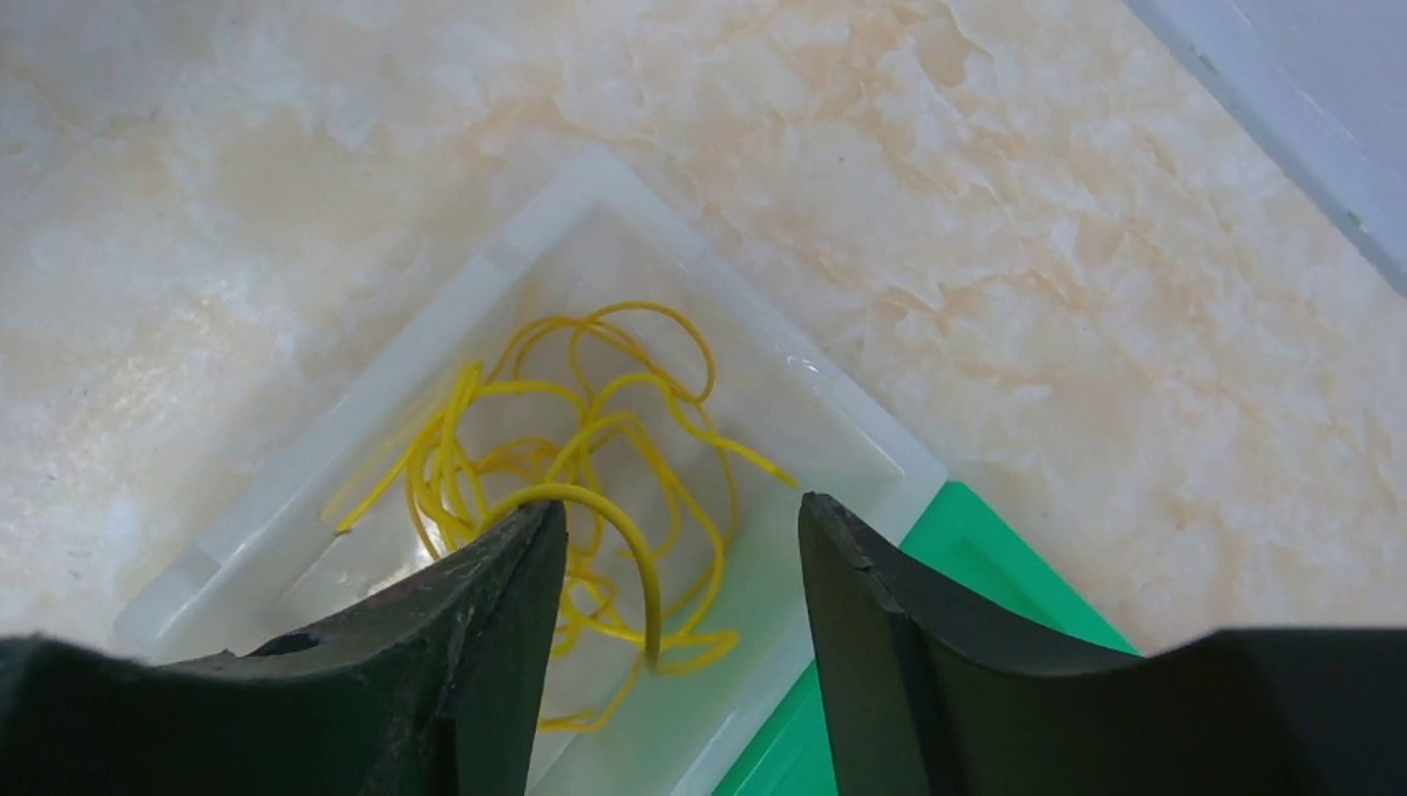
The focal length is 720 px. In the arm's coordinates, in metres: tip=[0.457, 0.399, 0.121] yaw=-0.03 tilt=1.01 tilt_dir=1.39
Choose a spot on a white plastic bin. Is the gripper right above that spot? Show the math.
White plastic bin: pixel (593, 249)
Where the gripper would land: (622, 496)
Offset right in the picture ≈ -0.018 m
Offset up in the picture ≈ 0.060 m
Picture right, in the arm's axes = (cos(yaw), sin(yaw)) = (cos(-0.03), sin(-0.03)) = (1.000, -0.030)
Picture up, in the arm's axes = (-sin(yaw), cos(yaw)) = (0.030, 1.000)
Move = offset right × picture right + offset up × picture up = -0.018 × (1.000, -0.030) + 0.060 × (0.030, 1.000) = (-0.016, 0.061) m
Goal = tip + move = (0.457, 0.399) + (-0.016, 0.061) = (0.441, 0.460) m
Distance to move = √((-0.016)² + 0.061²) = 0.063 m
Lined up (within 0.02 m)? 0.063 ≥ 0.02, so no
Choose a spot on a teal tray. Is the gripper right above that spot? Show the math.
Teal tray: pixel (959, 539)
Where the gripper would land: (622, 496)
Offset right in the picture ≈ 0.074 m
Offset up in the picture ≈ -0.010 m
Picture right, in the arm's axes = (cos(yaw), sin(yaw)) = (cos(-0.03), sin(-0.03)) = (1.000, -0.030)
Picture up, in the arm's axes = (-sin(yaw), cos(yaw)) = (0.030, 1.000)
Move = offset right × picture right + offset up × picture up = 0.074 × (1.000, -0.030) + (-0.010) × (0.030, 1.000) = (0.074, -0.012) m
Goal = tip + move = (0.457, 0.399) + (0.074, -0.012) = (0.531, 0.387) m
Distance to move = √(0.074² + (-0.012)²) = 0.075 m
Lined up (within 0.02 m)? 0.075 ≥ 0.02, so no
